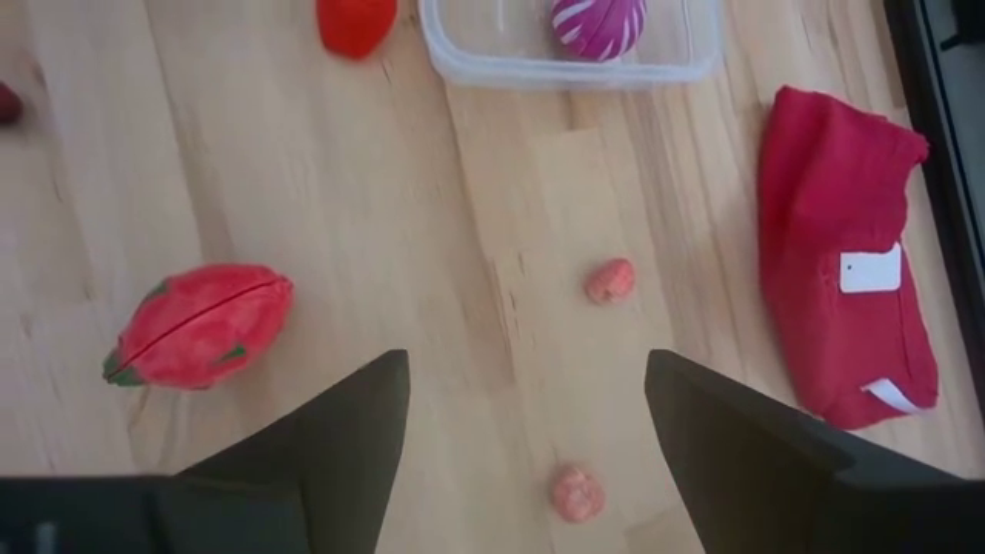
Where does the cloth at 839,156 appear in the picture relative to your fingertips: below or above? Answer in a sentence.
The cloth at 839,156 appears above the fingertips in the picture.

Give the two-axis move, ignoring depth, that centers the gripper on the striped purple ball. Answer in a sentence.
Pointing the fingers straight at the striped purple ball calls for a shift of 0.049 m right and 0.092 m up.

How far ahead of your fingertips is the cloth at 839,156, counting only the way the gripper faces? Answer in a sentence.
The cloth at 839,156 lies ahead of the gripper tips, along the gripper axis, by 0.240 m.

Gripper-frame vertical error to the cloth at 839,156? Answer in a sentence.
To bring the jaws onto the cloth at 839,156 vertically in the wrist view, the gripper should travel 0.018 m up.

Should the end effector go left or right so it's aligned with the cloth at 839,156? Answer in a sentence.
For alignment with the cloth at 839,156, the direction of travel is right.

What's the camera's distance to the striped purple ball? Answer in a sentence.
Seen from the camera, the striped purple ball lies at a depth of 0.272 m.

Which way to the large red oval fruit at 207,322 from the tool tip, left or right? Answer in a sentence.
Compared with the jaws, the large red oval fruit at 207,322 is off to the left.

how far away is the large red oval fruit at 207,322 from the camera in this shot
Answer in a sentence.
Looking through the camera, the large red oval fruit at 207,322 is about 0.196 m away.

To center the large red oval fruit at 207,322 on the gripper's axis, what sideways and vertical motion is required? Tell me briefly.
Shift 0.122 m left and 0.028 m down.

